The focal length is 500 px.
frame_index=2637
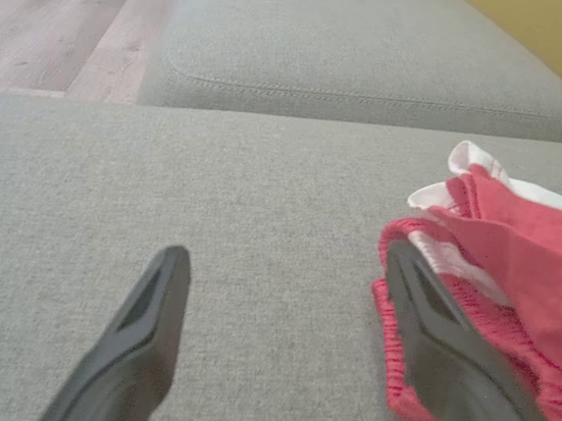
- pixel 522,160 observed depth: 37.5 cm.
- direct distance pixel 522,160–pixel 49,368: 34.4 cm.
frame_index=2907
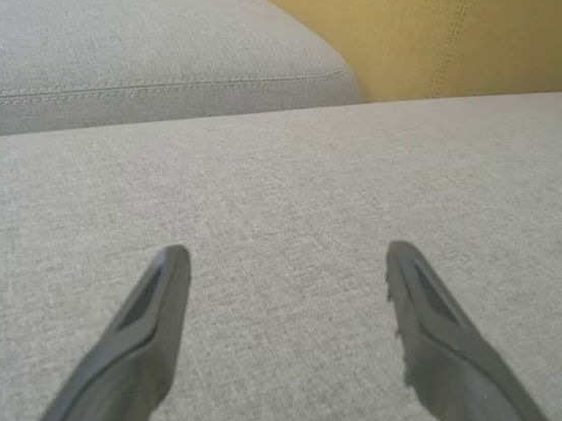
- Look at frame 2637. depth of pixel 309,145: 35.8 cm.
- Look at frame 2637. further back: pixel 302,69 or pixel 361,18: Pixel 361,18.
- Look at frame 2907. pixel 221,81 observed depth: 46.3 cm.
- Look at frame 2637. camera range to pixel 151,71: 58.9 cm.
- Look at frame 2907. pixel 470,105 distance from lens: 38.9 cm.
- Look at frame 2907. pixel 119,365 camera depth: 7.3 cm.
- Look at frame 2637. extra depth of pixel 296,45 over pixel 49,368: 39.8 cm.
